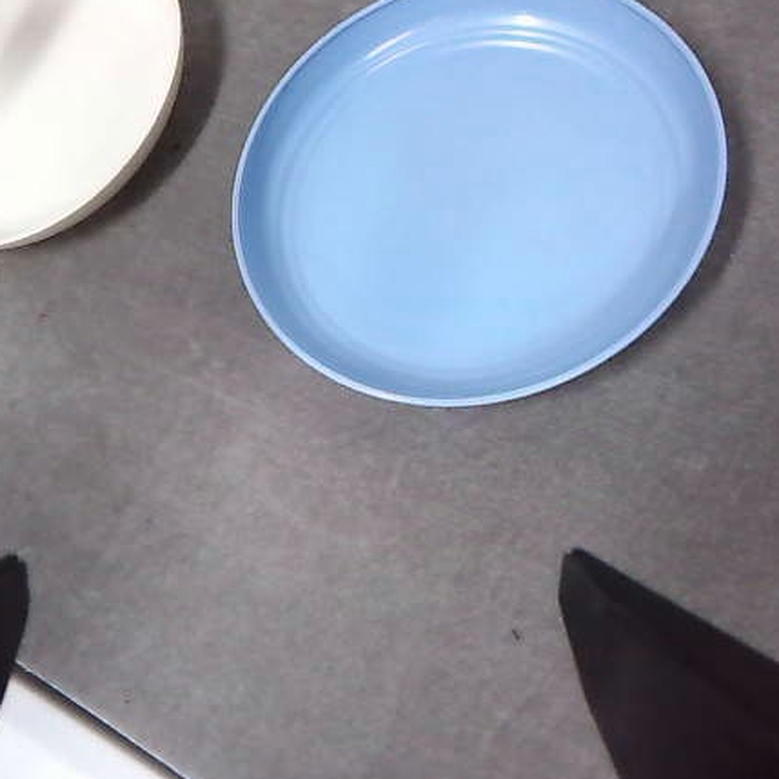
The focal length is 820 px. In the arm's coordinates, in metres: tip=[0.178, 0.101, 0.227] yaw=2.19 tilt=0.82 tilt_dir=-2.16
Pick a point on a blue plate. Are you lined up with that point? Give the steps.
Blue plate: pixel (480, 180)
Going straight down, the gripper lands at: (494, 661)
Gap right in the image: about 0.012 m
Gap up in the image: about 0.200 m
Image right, in the arm's axes = (cos(yaw), sin(yaw)) = (cos(2.19), sin(2.19)) = (-0.580, 0.814)
Image up, in the arm's axes = (-sin(yaw), cos(yaw)) = (-0.814, -0.580)
Move = gap right * image right + gap up * image up = 0.012 * (-0.580, 0.814) + 0.200 * (-0.814, -0.580) = (-0.170, -0.106) m
Goal = tip + move = (0.178, 0.101) + (-0.170, -0.106) = (0.008, -0.005) m
Distance to move = sqrt((-0.170)^2 + (-0.106)^2) = 0.200 m
Lined up (within 0.02 m)? 0.200 >= 0.02, so no
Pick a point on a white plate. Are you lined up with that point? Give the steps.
White plate: pixel (22, 89)
Going straight down, the gripper lands at: (494, 661)
Gap right in the image: about -0.233 m
Gap up in the image: about 0.309 m
Image right, in the arm's axes = (cos(yaw), sin(yaw)) = (cos(2.19), sin(2.19)) = (-0.580, 0.814)
Image up, in the arm's axes = (-sin(yaw), cos(yaw)) = (-0.814, -0.580)
Move = gap right * image right + gap up * image up = -0.233 * (-0.580, 0.814) + 0.309 * (-0.814, -0.580) = (-0.116, -0.369) m
Goal = tip + move = (0.178, 0.101) + (-0.116, -0.369) = (0.062, -0.268) m
Distance to move = sqrt((-0.116)^2 + (-0.369)^2) = 0.387 m
Lined up (within 0.02 m)? 0.387 >= 0.02, so no
